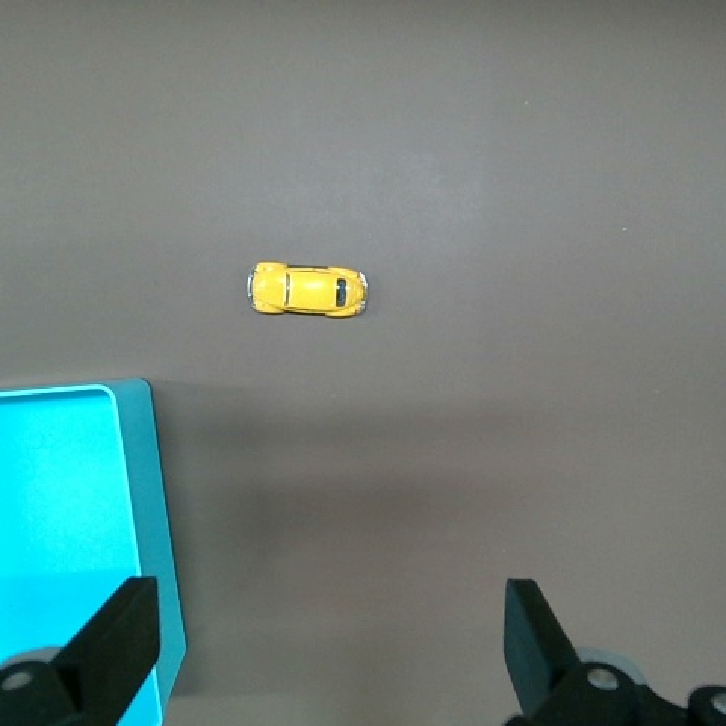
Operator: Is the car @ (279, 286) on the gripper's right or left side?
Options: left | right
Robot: left
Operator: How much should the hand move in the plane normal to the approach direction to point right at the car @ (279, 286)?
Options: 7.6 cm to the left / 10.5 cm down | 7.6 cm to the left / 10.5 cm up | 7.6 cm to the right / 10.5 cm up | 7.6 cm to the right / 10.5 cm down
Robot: 7.6 cm to the left / 10.5 cm up
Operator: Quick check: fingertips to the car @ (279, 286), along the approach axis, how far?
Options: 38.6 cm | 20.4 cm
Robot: 38.6 cm
